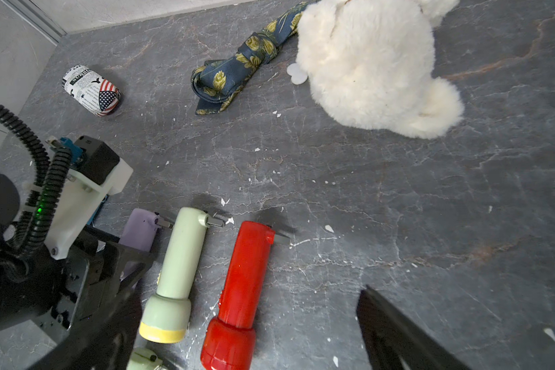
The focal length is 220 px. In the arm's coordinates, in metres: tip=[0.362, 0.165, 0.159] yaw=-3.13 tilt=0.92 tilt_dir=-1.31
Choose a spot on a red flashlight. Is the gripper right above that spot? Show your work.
Red flashlight: at (229, 344)
Going straight down, the gripper lands at: (297, 286)
Offset right in the picture ≈ -0.055 m
Offset up in the picture ≈ -0.040 m
Picture right, in the arm's axes = (cos(yaw), sin(yaw)) = (cos(-3.13), sin(-3.13)) = (-1.000, -0.012)
Picture up, in the arm's axes = (-sin(yaw), cos(yaw)) = (0.012, -1.000)
Move = offset right * picture right + offset up * picture up = -0.055 * (-1.000, -0.012) + (-0.040) * (0.012, -1.000) = (0.055, 0.041) m
Goal = tip + move = (0.362, 0.165) + (0.055, 0.041) = (0.417, 0.206) m
Length of the move = sqrt(0.055^2 + 0.041^2) = 0.069 m
Lined up (within 0.02 m)? 0.069 >= 0.02, so no
